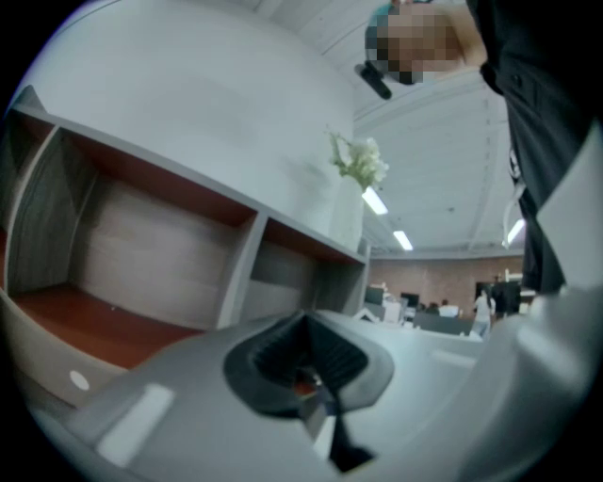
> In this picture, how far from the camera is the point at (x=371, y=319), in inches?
Estimated at 6.6 in.
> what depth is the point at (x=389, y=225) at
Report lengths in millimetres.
Somewhere near 2953 mm.
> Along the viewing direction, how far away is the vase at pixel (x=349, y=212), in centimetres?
Approximately 30.0 cm.
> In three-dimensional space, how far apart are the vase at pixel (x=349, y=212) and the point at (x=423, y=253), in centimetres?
I get 500.0 cm.
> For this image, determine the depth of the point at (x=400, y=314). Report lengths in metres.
Close to 1.747 m.
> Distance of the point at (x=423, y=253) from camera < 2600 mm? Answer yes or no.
No.
